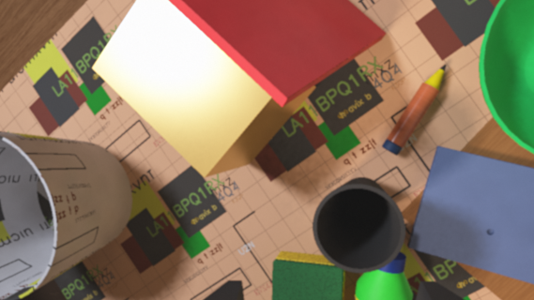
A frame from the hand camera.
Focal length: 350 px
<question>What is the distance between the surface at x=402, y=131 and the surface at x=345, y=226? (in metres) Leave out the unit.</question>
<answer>0.102</answer>
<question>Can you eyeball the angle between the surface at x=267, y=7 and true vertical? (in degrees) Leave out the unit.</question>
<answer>35</answer>
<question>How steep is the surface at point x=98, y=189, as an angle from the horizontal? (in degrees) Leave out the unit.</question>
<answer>83</answer>
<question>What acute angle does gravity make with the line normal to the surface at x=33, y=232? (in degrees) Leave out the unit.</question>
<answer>82</answer>
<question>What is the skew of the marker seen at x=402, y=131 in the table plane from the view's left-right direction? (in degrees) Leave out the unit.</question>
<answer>60</answer>
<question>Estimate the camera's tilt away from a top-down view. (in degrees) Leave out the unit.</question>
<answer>17</answer>
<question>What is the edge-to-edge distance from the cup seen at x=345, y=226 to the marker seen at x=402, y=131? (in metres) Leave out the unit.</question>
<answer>0.031</answer>
